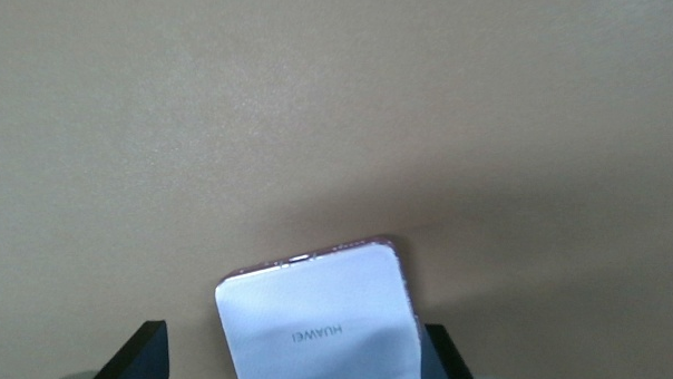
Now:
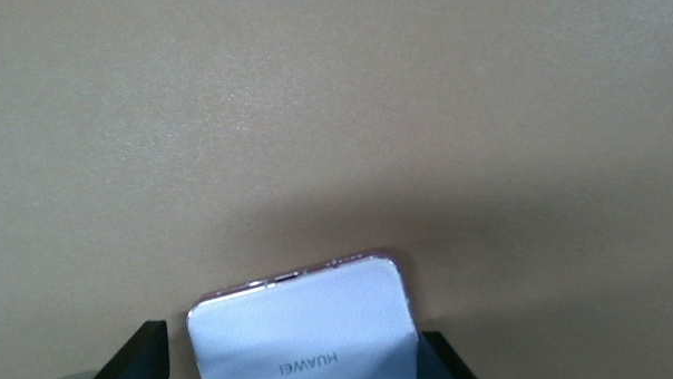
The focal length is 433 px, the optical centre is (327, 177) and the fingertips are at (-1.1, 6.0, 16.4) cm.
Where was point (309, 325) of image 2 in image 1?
[320, 301]
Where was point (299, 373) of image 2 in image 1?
[309, 342]
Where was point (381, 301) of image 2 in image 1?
[380, 282]
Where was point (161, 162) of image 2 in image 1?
[184, 165]
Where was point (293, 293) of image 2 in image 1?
[304, 273]
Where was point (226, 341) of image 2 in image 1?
[247, 312]
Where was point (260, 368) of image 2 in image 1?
[276, 336]
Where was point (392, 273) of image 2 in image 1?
[391, 257]
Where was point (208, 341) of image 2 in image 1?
[233, 311]
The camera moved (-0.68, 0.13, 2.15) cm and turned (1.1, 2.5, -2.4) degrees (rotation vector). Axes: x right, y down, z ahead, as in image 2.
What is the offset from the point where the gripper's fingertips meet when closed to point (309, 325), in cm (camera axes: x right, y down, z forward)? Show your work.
Match in image 1: (320, 301)
Lens distortion: small
Corrected for the turn = (320, 301) rotated by (-1.1, -2.5, 2.4) degrees = (296, 309)
Disparity in y = 309 - 325 = -16 px
Pixels from centre = 309 - 177 = 132 px
Depth = (focal length · move down - pixels from centre · move ahead) / disparity = (433 · 0.13 - 132 · 2.15) / (-16) = (56.29 - 283.8) / (-16) = -227.51 / (-16) = 14.2 cm
Right of the camera = (x - centre x) · depth / focal length = (309 - 327) · 14.2 / 433 = -0.6 cm
Down from the camera = (y - centre y) · depth / focal length = (325 - 177) · 14.2 / 433 = 4.9 cm
Offset = (right, down, depth) - fingertips = (-0.6, 4.9, 14.2) - (-1.1, 6.0, 16.4) = (0.5, -1.1, -2.2) cm
Is that point where the fingertips would close? maybe
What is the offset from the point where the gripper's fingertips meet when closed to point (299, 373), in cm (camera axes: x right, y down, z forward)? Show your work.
Match in image 1: (309, 342)
Lens distortion: small
Corrected for the turn = (309, 342) rotated by (-1.1, -2.5, 2.4) degrees = (283, 351)
Disparity in y = 351 - 373 = -22 px
Pixels from centre = 351 - 177 = 174 px
Depth = (focal length · move down - pixels from centre · move ahead) / disparity = (433 · 0.13 - 174 · 2.15) / (-22) = (56.29 - 374.1) / (-22) = -317.81 / (-22) = 14.4 cm
Right of the camera = (x - centre x) · depth / focal length = (299 - 327) · 14.4 / 433 = -0.9 cm
Down from the camera = (y - centre y) · depth / focal length = (373 - 177) · 14.4 / 433 = 6.5 cm
Offset = (right, down, depth) - fingertips = (-0.9, 6.5, 14.4) - (-1.1, 6.0, 16.4) = (0.2, 0.5, -2.0) cm
Is that point where the fingertips would close? yes
